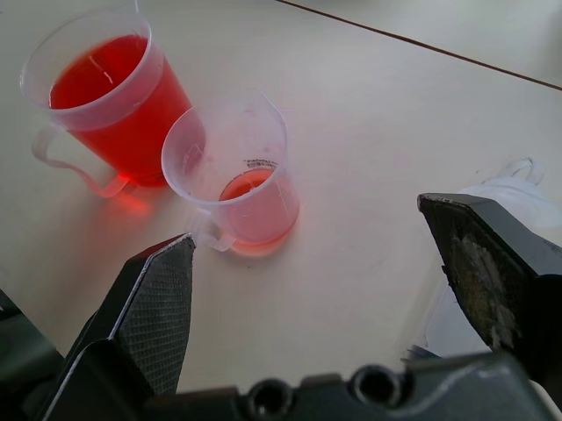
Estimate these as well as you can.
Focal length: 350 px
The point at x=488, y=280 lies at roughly 7cm from the camera.
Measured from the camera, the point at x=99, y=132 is 23cm away.
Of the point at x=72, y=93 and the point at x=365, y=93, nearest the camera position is the point at x=72, y=93.
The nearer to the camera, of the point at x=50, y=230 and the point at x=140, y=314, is the point at x=140, y=314.
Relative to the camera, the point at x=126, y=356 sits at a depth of 6cm.
